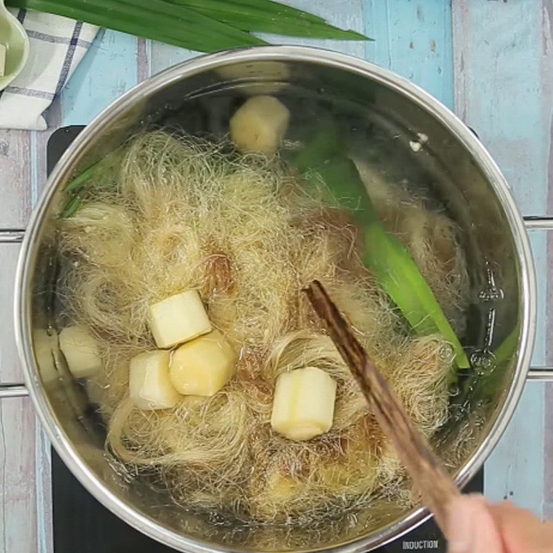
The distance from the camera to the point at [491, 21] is 76.3 cm.
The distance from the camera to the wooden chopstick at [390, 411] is 53.4 cm.
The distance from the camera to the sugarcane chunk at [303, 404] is 66.7 cm.
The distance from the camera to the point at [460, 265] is 70.5 cm.
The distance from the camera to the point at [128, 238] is 69.0 cm.
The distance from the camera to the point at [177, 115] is 68.5 cm.
